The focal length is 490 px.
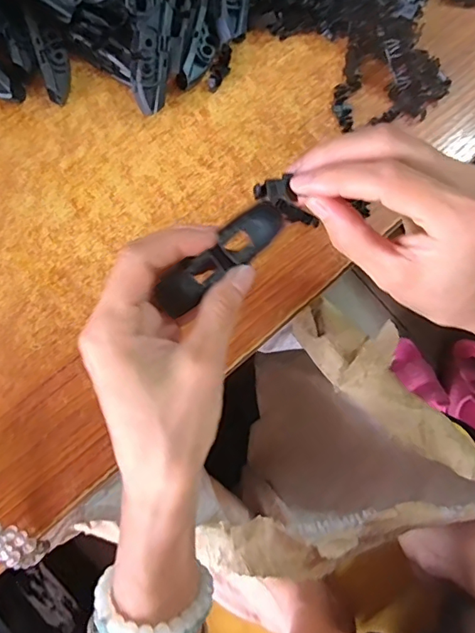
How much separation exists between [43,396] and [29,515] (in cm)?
6.9

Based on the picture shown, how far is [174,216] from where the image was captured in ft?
1.085

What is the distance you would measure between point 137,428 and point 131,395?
0.014m

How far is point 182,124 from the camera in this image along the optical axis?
338mm

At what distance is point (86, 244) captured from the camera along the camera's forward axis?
0.326 m

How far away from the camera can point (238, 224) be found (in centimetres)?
23.3

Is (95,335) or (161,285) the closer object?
(95,335)

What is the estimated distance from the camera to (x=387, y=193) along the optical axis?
0.205 m

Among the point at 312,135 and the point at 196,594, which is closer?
the point at 196,594

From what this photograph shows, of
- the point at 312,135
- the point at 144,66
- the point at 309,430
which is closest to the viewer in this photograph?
the point at 144,66

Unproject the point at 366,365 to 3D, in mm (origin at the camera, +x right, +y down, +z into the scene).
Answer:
(94, 34, 370)

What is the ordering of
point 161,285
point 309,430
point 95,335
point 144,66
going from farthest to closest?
1. point 309,430
2. point 144,66
3. point 161,285
4. point 95,335

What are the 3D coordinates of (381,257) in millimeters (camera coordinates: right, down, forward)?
(67, -28, 231)

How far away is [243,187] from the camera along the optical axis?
334 millimetres

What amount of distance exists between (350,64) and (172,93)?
13.0 cm

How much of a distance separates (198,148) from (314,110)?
3.47 inches

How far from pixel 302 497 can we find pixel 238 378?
175 millimetres

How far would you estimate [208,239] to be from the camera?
0.231 m

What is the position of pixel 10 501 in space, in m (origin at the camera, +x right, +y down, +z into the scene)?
(-0.136, 0.110, 0.307)

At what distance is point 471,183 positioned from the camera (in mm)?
208

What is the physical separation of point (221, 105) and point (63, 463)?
262 mm

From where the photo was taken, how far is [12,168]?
1.081 ft

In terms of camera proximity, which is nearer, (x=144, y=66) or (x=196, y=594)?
(x=196, y=594)
